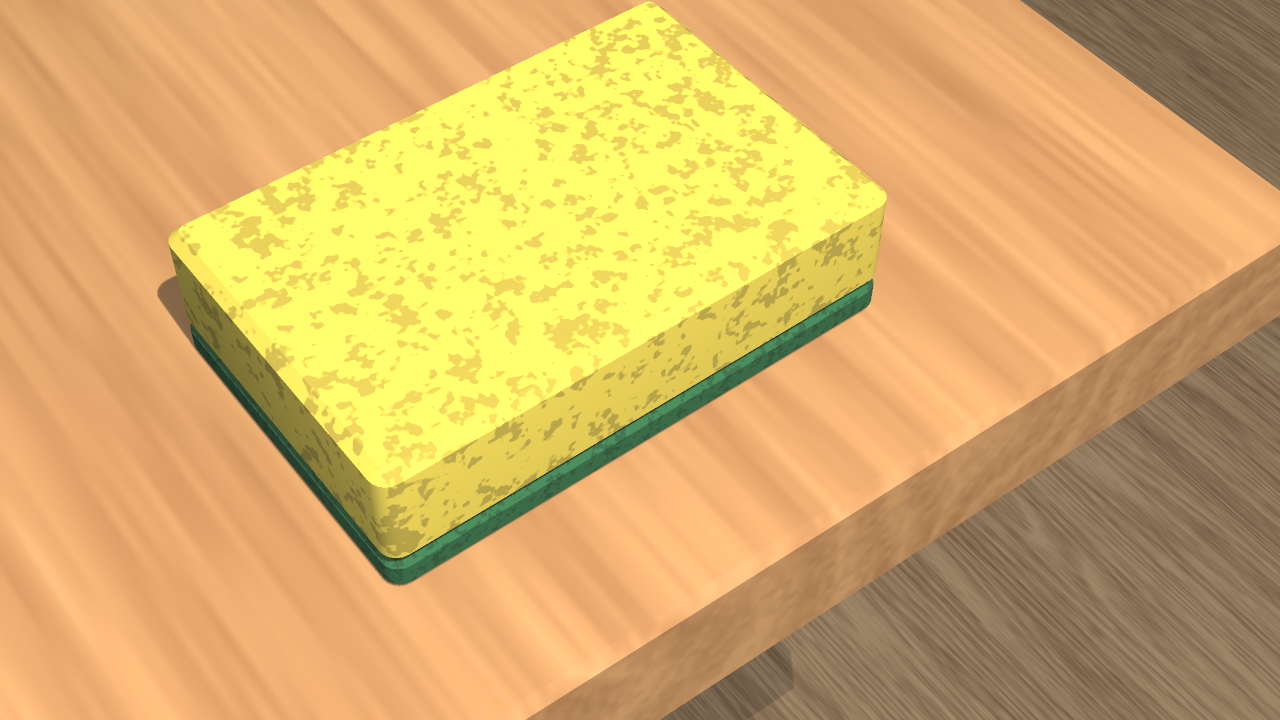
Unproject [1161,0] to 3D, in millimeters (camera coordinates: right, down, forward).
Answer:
(468, -323, 1691)

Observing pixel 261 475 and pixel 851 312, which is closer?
pixel 261 475

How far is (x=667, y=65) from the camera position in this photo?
329 mm

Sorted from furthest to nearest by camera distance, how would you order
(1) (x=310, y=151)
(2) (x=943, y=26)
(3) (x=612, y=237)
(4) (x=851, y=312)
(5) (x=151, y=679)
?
(2) (x=943, y=26) > (1) (x=310, y=151) > (4) (x=851, y=312) > (3) (x=612, y=237) > (5) (x=151, y=679)

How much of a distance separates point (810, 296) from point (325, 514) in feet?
0.286

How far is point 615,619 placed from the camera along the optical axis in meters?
0.287

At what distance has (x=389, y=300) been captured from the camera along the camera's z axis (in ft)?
0.958

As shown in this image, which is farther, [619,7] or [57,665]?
[619,7]

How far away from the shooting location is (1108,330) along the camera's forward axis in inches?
12.87

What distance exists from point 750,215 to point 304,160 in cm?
9.5

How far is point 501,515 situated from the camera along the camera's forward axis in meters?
0.295

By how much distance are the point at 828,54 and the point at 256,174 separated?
4.51 inches

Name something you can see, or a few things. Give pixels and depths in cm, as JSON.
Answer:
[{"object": "sponge", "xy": [525, 281], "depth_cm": 29.5}]

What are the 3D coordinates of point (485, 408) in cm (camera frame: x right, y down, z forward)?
(-2.3, 0.7, 27.8)

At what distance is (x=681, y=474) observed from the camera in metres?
0.305

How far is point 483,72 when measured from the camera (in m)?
0.370

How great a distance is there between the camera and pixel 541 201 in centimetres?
30.7

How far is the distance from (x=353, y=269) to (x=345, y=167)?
2.3 cm
